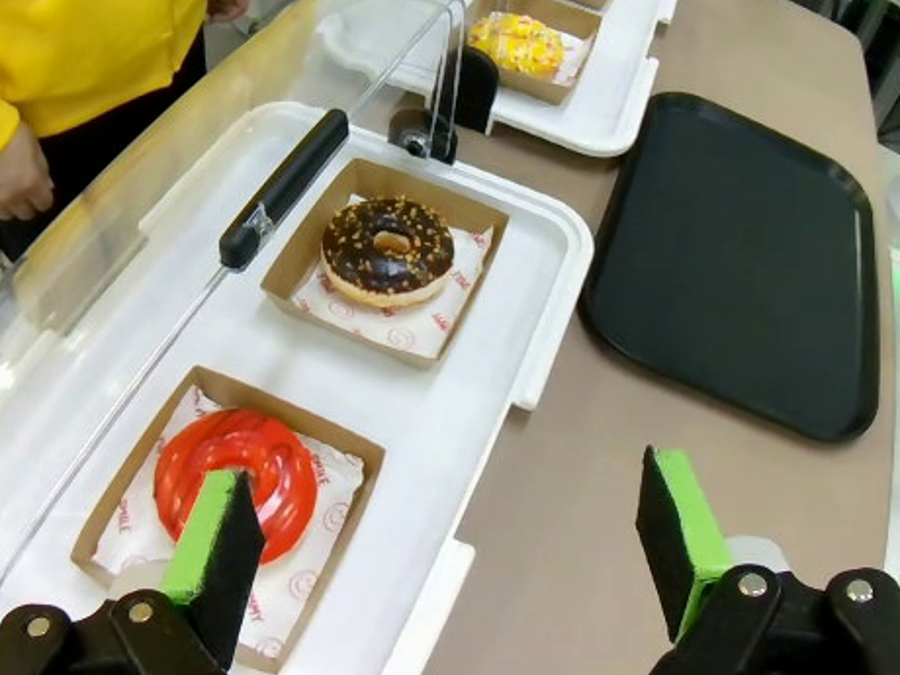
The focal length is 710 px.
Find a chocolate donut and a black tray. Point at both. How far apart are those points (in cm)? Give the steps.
Chocolate donut: pixel (386, 243), depth ≈ 49.9 cm
Black tray: pixel (730, 280), depth ≈ 54.0 cm
Difference across the image ≈ 28.5 cm
Depth difference = 54.0 - 49.9 = 4.1 cm
Total distance = sqrt(difference across the image^2 + depth difference^2) = sqrt(28.5^2 + 4.1^2) = 28.8 cm
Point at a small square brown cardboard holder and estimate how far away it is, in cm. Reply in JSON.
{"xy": [233, 394], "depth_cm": 41.6}
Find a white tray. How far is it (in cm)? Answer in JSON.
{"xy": [435, 419], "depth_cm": 44.6}
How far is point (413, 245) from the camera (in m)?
0.50
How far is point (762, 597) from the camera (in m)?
0.08
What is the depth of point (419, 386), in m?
0.46
